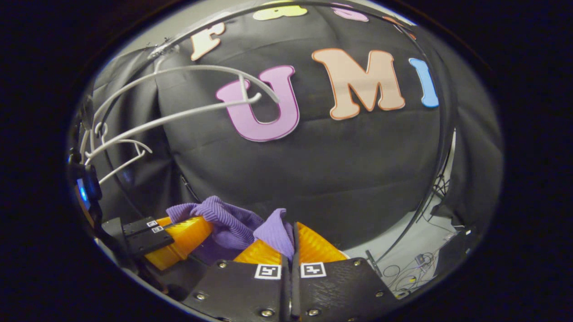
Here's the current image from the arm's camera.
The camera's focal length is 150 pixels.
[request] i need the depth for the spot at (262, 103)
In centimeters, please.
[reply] 46.7
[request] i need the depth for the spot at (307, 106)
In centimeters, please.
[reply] 44.9
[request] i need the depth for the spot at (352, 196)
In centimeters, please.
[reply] 59.6
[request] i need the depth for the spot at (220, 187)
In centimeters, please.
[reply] 61.1
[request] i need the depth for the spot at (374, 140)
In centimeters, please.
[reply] 47.8
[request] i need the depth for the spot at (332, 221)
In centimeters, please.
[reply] 67.5
